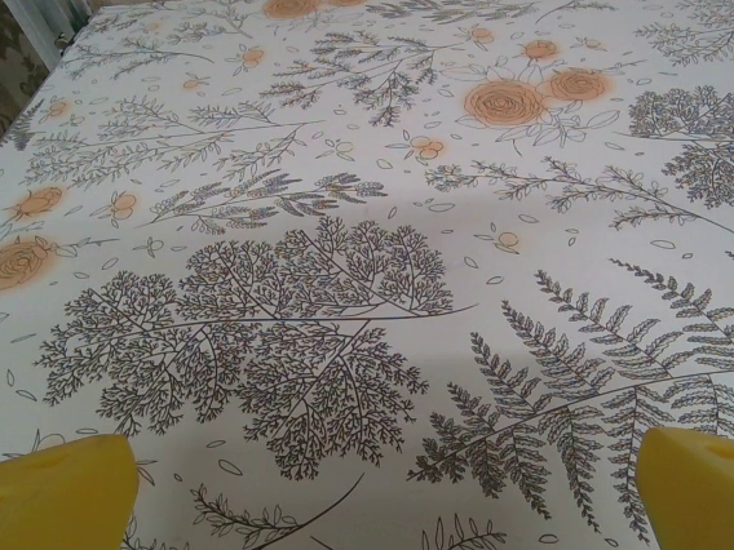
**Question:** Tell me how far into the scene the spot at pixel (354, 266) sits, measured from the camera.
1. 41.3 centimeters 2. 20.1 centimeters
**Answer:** 2.

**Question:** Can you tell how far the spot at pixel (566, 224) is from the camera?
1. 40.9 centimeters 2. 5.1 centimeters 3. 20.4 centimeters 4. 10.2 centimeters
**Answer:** 3.

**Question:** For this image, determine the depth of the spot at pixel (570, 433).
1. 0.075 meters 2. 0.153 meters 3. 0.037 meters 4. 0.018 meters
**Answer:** 2.

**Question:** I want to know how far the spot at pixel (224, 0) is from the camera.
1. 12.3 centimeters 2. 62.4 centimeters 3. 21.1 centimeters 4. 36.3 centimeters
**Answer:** 4.

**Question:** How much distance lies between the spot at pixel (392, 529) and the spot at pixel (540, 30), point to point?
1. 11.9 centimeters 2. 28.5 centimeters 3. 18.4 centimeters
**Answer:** 2.

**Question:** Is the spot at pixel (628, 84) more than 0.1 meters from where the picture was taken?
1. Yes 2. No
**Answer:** 1.

